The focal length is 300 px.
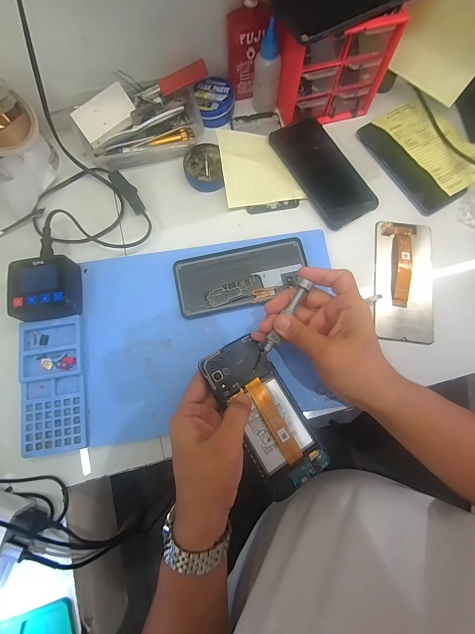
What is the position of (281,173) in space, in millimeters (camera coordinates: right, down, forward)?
(60, -193, 410)

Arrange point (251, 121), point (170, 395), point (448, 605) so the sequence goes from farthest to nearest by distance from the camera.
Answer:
point (251, 121) → point (170, 395) → point (448, 605)

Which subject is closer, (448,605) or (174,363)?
(448,605)

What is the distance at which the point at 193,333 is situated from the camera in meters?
0.361

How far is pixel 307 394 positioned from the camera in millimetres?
342

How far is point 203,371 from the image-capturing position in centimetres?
32.0

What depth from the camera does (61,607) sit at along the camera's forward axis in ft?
0.976

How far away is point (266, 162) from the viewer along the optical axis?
1.340ft

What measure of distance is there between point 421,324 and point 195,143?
37.7cm

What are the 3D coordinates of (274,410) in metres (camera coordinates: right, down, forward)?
(0.039, 0.098, 0.314)

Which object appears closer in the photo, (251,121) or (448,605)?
(448,605)

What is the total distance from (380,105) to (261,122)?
0.181 meters

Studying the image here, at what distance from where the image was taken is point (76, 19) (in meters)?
0.350

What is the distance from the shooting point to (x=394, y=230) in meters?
0.395

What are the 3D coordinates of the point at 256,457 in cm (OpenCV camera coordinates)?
(1.9, 14.2, 30.2)

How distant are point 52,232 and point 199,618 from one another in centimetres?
45.1

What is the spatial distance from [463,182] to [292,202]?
23.2 centimetres

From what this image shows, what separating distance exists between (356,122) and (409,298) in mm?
268

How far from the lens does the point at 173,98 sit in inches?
17.11

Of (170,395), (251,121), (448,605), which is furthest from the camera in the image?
(251,121)

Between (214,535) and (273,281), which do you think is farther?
(273,281)

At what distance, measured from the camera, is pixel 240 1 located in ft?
1.180

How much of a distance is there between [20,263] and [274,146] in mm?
357
